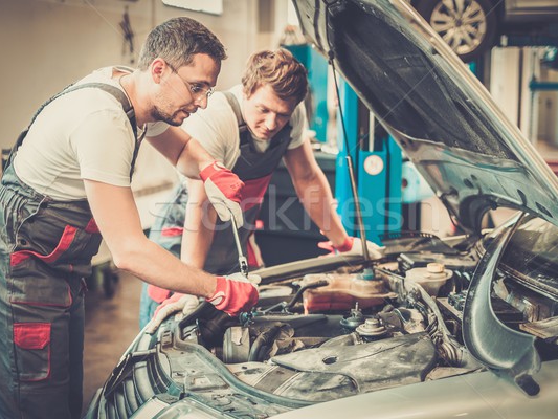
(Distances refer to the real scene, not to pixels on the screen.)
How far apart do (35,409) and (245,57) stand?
6.17m

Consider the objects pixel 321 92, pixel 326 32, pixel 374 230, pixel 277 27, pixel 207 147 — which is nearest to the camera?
pixel 326 32

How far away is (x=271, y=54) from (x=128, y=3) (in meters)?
3.20

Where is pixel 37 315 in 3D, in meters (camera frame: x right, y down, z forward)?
(-0.73, 0.32, 2.03)

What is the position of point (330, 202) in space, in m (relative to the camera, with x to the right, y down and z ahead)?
(0.23, -0.03, 3.06)

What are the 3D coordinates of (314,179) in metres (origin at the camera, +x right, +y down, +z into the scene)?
(0.16, -0.14, 3.10)

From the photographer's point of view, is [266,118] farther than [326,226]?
No

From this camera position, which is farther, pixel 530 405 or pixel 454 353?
pixel 454 353

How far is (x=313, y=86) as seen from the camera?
21.4ft

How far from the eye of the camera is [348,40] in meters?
2.16

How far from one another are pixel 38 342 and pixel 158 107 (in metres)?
0.79

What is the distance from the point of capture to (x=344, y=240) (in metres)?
3.03

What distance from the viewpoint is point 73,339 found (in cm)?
228

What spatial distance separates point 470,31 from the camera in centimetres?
412

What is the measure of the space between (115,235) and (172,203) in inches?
50.3

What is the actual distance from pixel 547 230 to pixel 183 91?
3.82ft

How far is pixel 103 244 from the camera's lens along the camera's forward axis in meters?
5.36

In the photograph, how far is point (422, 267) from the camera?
239cm

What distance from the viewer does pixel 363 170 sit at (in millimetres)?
4193

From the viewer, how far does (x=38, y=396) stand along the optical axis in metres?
2.05

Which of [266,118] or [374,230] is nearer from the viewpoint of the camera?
[266,118]

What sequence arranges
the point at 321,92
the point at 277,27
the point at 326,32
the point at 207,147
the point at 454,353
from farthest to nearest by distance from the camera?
the point at 277,27
the point at 321,92
the point at 207,147
the point at 326,32
the point at 454,353

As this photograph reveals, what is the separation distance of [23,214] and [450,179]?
1366 millimetres
